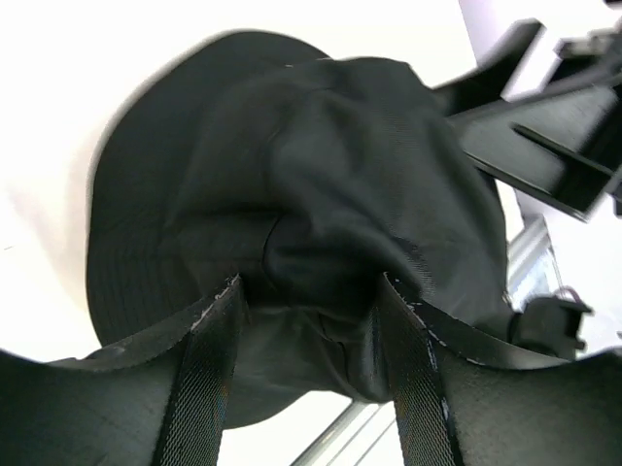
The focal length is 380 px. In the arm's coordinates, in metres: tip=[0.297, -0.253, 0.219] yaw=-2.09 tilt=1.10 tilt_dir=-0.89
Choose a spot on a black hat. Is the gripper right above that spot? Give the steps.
Black hat: pixel (277, 164)
Where the gripper would land: (308, 281)
Error right in the image ≈ -0.019 m
Error up in the image ≈ 0.042 m
Image right, in the arm's axes = (cos(yaw), sin(yaw)) = (cos(-2.09), sin(-2.09)) = (-0.496, -0.868)
Image up, in the arm's axes = (-sin(yaw), cos(yaw)) = (0.868, -0.496)
Move = error right × image right + error up × image up = -0.019 × (-0.496, -0.868) + 0.042 × (0.868, -0.496) = (0.046, -0.004) m
New position = tip + move = (0.297, -0.253) + (0.046, -0.004) = (0.343, -0.257) m
Distance to move = √(0.046² + (-0.004)²) = 0.046 m
Lined up (within 0.02 m)? 0.046 ≥ 0.02, so no
